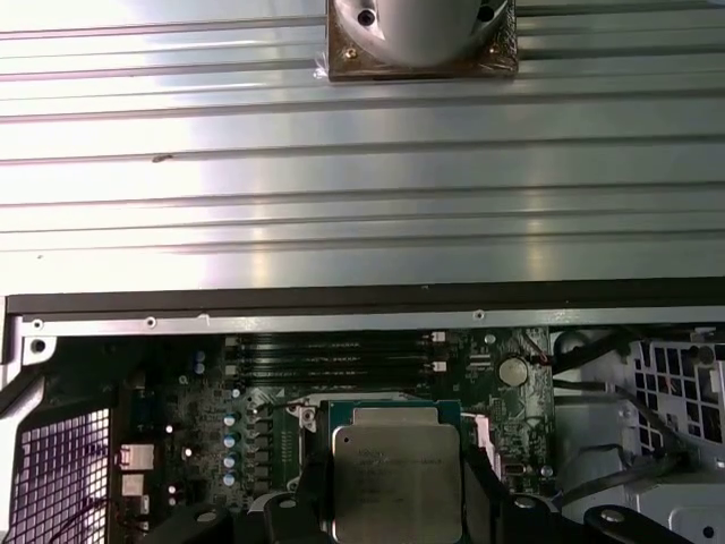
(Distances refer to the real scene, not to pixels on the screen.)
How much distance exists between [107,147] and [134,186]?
43mm

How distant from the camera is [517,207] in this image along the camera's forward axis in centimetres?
35.6

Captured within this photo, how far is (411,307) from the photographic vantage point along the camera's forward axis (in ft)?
0.609

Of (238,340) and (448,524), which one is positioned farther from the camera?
(238,340)

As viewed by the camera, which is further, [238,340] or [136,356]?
[238,340]

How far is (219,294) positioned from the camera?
0.619 feet

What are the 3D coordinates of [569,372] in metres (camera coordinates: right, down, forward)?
(0.159, 0.072, 0.341)

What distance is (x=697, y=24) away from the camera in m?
0.365

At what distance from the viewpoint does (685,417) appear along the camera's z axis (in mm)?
274

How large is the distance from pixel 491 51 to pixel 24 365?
37.8 cm

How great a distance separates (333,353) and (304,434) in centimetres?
6.2

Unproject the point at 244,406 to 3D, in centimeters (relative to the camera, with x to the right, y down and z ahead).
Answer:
(-8.6, 9.4, 32.9)

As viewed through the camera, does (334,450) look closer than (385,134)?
Yes

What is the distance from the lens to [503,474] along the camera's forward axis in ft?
1.035

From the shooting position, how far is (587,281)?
18.3 cm

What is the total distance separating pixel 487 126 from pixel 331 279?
17.7cm

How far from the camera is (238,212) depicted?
36.6cm

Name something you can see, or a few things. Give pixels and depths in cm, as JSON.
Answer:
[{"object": "cpu", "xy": [397, 477], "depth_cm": 14.7}]
